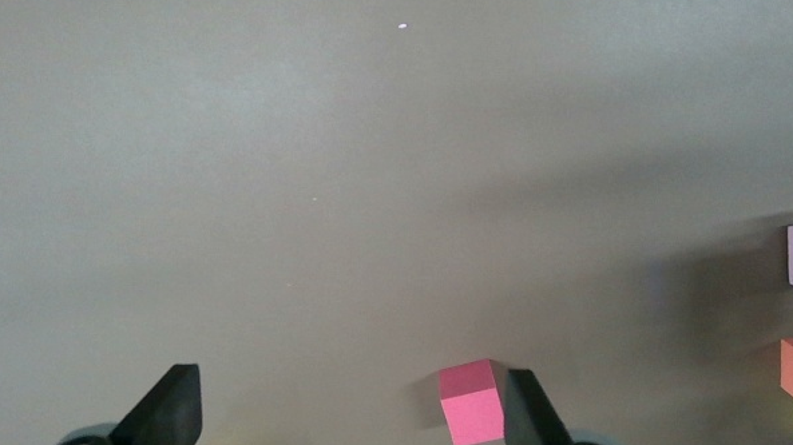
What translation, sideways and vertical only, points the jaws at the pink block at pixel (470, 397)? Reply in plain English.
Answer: Adjust 9.7 cm to the right and 17.6 cm down.
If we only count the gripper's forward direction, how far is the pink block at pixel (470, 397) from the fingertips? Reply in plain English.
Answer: About 36.1 cm along the axis.
